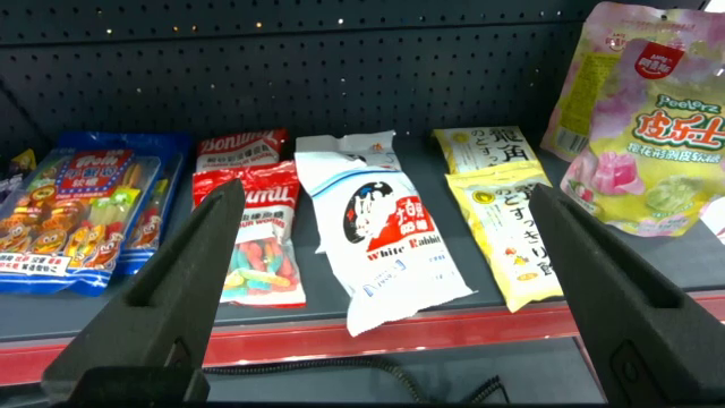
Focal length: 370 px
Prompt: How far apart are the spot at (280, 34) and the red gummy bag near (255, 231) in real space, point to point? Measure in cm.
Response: 23.1 cm

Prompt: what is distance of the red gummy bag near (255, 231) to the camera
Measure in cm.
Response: 38.4 cm

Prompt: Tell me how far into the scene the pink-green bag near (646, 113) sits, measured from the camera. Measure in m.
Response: 0.372 m

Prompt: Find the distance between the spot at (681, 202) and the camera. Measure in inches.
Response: 15.8 in

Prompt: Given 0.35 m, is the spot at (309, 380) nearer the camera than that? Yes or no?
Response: No

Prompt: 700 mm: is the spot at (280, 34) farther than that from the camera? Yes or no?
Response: No

